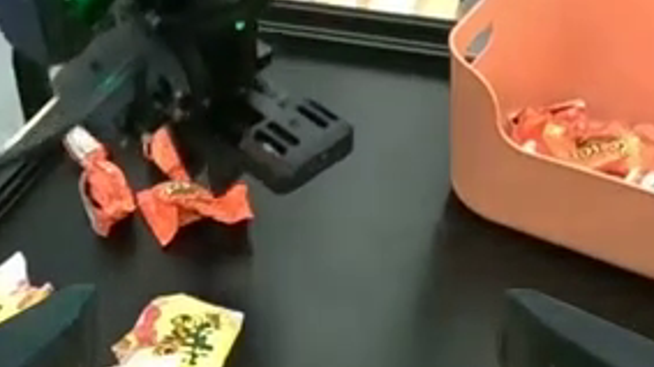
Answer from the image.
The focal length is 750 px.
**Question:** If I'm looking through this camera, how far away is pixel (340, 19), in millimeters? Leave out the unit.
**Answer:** 746

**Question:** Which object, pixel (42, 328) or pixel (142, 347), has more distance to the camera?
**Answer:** pixel (142, 347)

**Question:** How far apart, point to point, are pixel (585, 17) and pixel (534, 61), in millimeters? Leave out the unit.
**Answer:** 47

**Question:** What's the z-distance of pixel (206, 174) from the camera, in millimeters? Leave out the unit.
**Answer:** 449

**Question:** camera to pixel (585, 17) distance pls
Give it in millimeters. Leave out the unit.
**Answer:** 587

